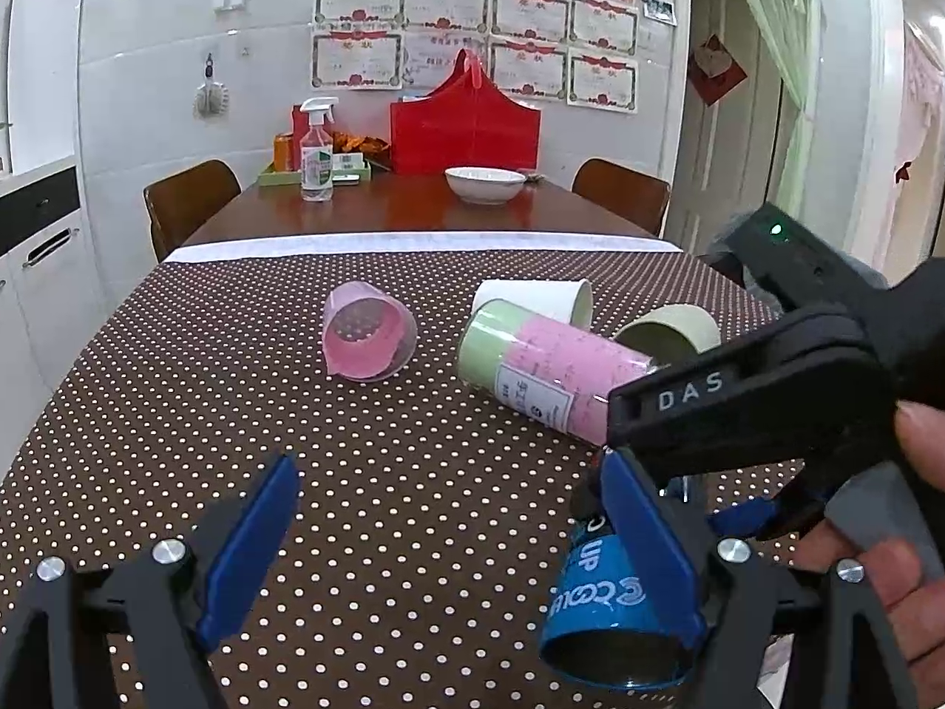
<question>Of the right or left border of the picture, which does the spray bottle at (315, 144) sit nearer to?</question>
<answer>Left</answer>
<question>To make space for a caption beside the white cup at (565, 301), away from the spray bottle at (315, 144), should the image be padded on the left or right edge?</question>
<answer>Right</answer>
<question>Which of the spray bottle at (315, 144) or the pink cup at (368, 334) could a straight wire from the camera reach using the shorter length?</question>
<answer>The pink cup</answer>
